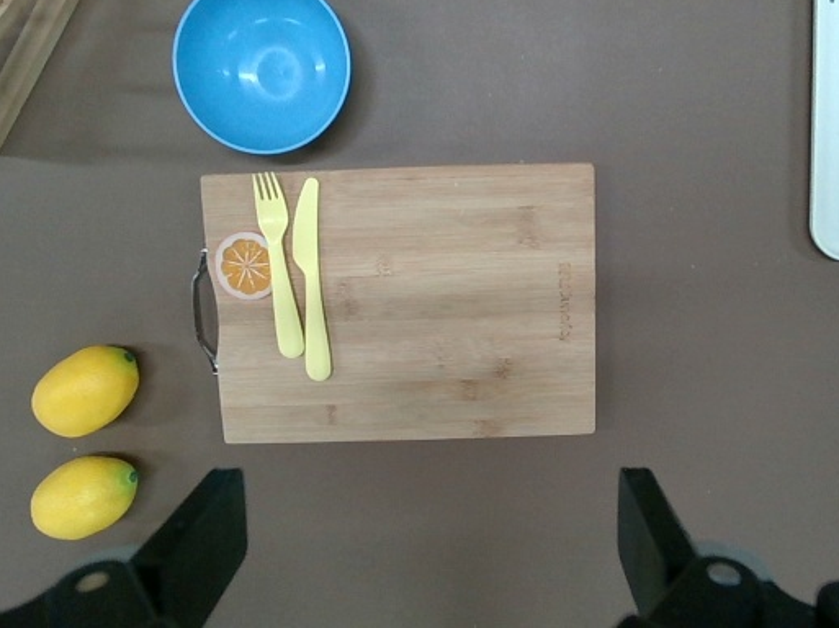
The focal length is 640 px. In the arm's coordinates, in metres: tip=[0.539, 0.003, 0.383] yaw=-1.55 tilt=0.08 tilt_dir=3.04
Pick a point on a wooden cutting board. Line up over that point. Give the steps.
Wooden cutting board: pixel (458, 269)
Spot straight below the gripper: (465, 242)
Error right in the image ≈ -0.005 m
Error up in the image ≈ -0.023 m
Image right, in the arm's axes = (cos(yaw), sin(yaw)) = (cos(-1.55), sin(-1.55)) = (0.021, -1.000)
Image up, in the arm's axes = (-sin(yaw), cos(yaw)) = (1.000, 0.021)
Move = error right × image right + error up × image up = -0.005 × (0.021, -1.000) + (-0.023) × (1.000, 0.021) = (-0.023, 0.005) m
New position = tip + move = (0.539, 0.003) + (-0.023, 0.005) = (0.516, 0.008) m
Distance to move = √((-0.023)² + 0.005²) = 0.024 m
Already lined up (within 0.02 m)? 0.024 ≥ 0.02, so no
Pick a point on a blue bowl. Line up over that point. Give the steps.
Blue bowl: pixel (262, 56)
Spot straight below the gripper: (465, 242)
Error right in the image ≈ -0.162 m
Error up in the image ≈ 0.156 m
Image right, in the arm's axes = (cos(yaw), sin(yaw)) = (cos(-1.55), sin(-1.55)) = (0.021, -1.000)
Image up, in the arm's axes = (-sin(yaw), cos(yaw)) = (1.000, 0.021)
Move = error right × image right + error up × image up = -0.162 × (0.021, -1.000) + 0.156 × (1.000, 0.021) = (0.153, 0.165) m
New position = tip + move = (0.539, 0.003) + (0.153, 0.165) = (0.692, 0.168) m
Distance to move = √(0.153² + 0.165²) = 0.225 m
Already lined up (within 0.02 m)? 0.225 ≥ 0.02, so no
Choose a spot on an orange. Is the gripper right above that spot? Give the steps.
Orange: pixel (244, 272)
Spot straight below the gripper: (465, 242)
Error right in the image ≈ -0.187 m
Error up in the image ≈ -0.021 m
Image right, in the arm's axes = (cos(yaw), sin(yaw)) = (cos(-1.55), sin(-1.55)) = (0.021, -1.000)
Image up, in the arm's axes = (-sin(yaw), cos(yaw)) = (1.000, 0.021)
Move = error right × image right + error up × image up = -0.187 × (0.021, -1.000) + (-0.021) × (1.000, 0.021) = (-0.025, 0.187) m
New position = tip + move = (0.539, 0.003) + (-0.025, 0.187) = (0.514, 0.190) m
Distance to move = √((-0.025)² + 0.187²) = 0.189 m
Lined up (within 0.02 m)? 0.189 ≥ 0.02, so no
